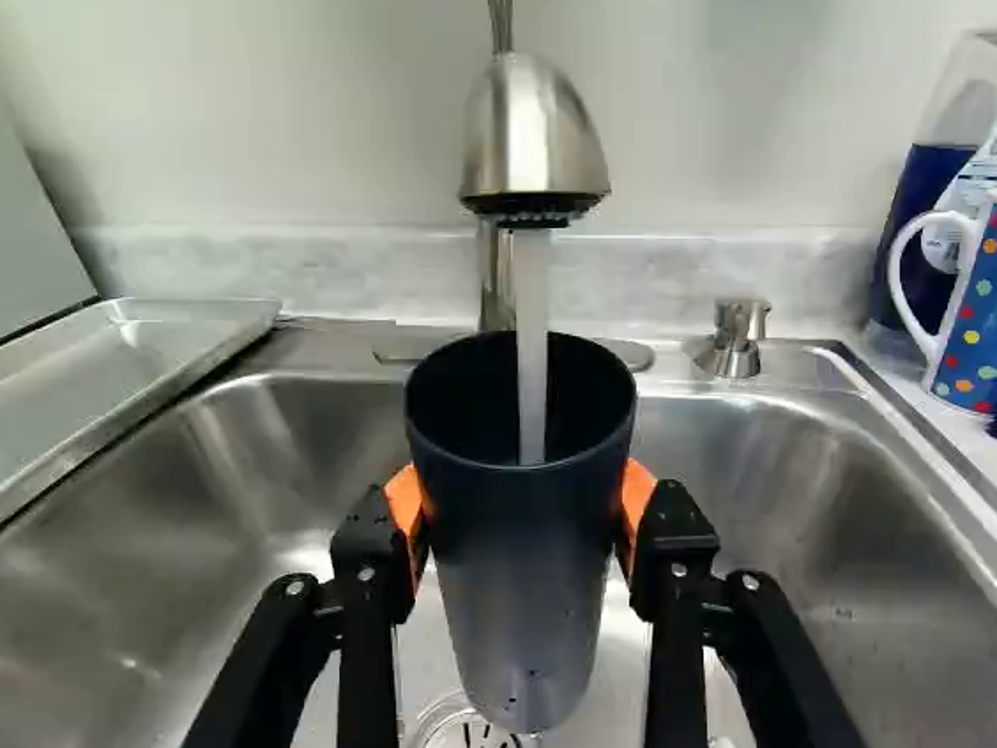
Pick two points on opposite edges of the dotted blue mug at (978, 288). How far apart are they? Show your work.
True span ≈ 14.3 cm
Opposite edges: (978, 213), (978, 412)
Span in the image = 412 - 213 = 199 px
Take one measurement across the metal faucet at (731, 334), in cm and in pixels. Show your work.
True span ≈ 6.8 cm
Opposite edges: (724, 377), (738, 297)
Span in the image = √((738 - 724)² + (377 - 297)²) = 81 px
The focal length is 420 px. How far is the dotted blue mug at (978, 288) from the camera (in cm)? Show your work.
Distance = focal length × true span / span in the image = 420 × 14.3 / 199 = 30.2 cm
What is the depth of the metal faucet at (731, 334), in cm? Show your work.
Distance = focal length × true span / span in the image = 420 × 6.8 / 81 = 35.3 cm
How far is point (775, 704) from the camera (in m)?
0.096
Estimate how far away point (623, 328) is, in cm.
44.7
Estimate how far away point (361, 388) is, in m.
0.384
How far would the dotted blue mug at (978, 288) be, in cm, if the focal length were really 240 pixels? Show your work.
Distance = focal length × true span / span in the image = 240 × 14.3 / 199 = 17.2 cm
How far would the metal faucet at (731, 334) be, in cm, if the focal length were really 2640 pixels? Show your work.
Distance = focal length × true span / span in the image = 2640 × 6.8 / 81 = 221.6 cm
